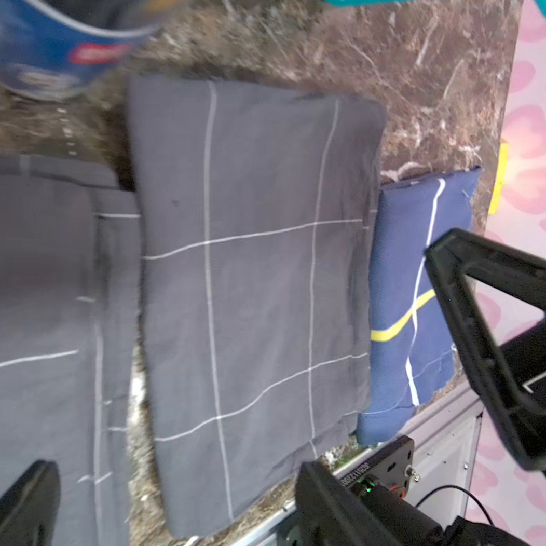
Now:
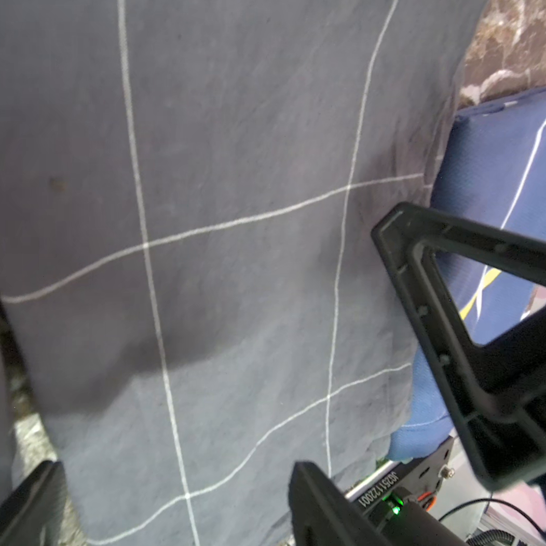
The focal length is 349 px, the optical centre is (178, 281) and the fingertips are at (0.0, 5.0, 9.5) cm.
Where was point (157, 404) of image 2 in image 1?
[205, 343]
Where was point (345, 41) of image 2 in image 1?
[309, 146]
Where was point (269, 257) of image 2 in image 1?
[271, 259]
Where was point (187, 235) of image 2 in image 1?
[228, 239]
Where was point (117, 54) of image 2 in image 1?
[203, 148]
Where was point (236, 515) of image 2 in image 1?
[250, 443]
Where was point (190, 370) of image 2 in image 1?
[225, 323]
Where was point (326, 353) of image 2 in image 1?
[307, 333]
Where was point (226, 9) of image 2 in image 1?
[252, 130]
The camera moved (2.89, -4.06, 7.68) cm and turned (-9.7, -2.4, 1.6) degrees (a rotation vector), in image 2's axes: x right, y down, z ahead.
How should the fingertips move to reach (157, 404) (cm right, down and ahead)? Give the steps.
Match in image 1: (205, 343)
Lens distortion: small
Corrected for the turn = (205, 343) rotated by (9.7, 2.4, -1.6) degrees = (220, 282)
Shift in y = 282 - 404 = -122 px
Pixels from centre = 282 - 281 = 1 px
Depth = (focal length * move down - pixels from centre * move ahead) / shift = (349 * (-4.06) - 1 * 7.68) / (-122) = (-1416.94 - 7.68) / (-122) = -1424.62 / (-122) = 11.7 cm
Right of the camera ≈ -0.7 cm
Down from the camera ≈ 3.8 cm
From the fingertips = (right, down, depth) - fingertips = (-0.7, 3.8, 11.7) - (0.0, 5.0, 9.5) = (-0.7, -1.2, 2.2) cm
Between the fingers? no
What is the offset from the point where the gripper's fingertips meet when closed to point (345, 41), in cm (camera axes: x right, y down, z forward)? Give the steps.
Match in image 1: (309, 146)
Lens distortion: small
Corrected for the turn = (309, 146) rotated by (9.7, 2.4, -1.6) degrees = (333, 65)
Shift in y = 65 - 41 = 24 px
Pixels from centre = 65 - 281 = -216 px
Depth = (focal length * move down - pixels from centre * move ahead) / shift = (349 * (-4.06) - (-216) * 7.68) / 24 = (-1416.94 - (-1658.88)) / 24 = 241.94 / 24 = 10.1 cm
Right of the camera ≈ 4.8 cm
Down from the camera ≈ -6.5 cm
From the fingertips = (right, down, depth) - fingertips = (4.8, -6.5, 10.1) - (0.0, 5.0, 9.5) = (4.8, -11.5, 0.6) cm
Between the fingers? no
